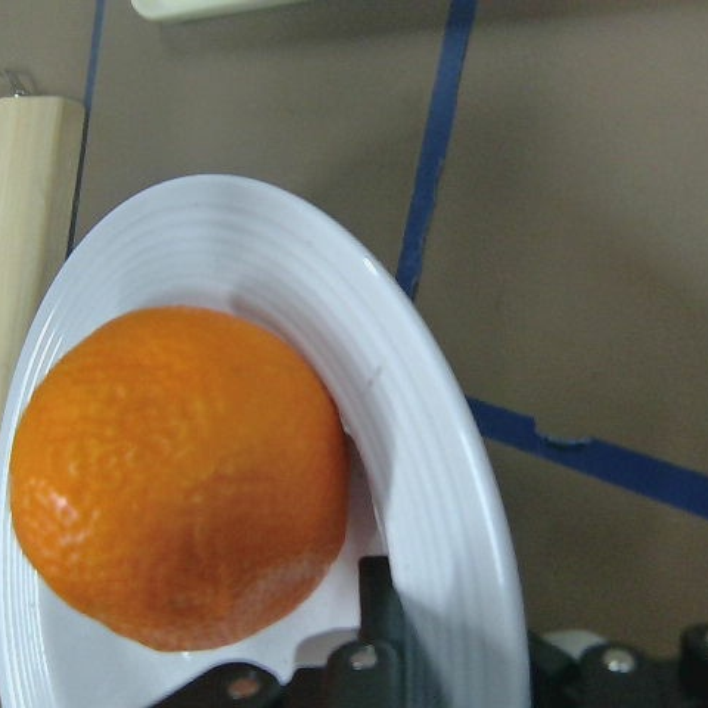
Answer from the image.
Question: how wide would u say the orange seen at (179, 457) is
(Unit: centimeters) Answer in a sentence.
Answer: For the orange seen at (179, 457), the width is 7.0 centimeters.

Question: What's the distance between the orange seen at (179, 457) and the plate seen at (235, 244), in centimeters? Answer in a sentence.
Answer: The distance separating the orange seen at (179, 457) and the plate seen at (235, 244) is roughly 5.6 centimeters.

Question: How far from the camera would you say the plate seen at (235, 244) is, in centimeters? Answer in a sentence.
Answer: The distance between the lens and the plate seen at (235, 244) is 16.2 centimeters.

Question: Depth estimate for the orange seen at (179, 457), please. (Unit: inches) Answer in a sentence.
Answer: The orange seen at (179, 457) appears at a camera distance of 5.1 inches.

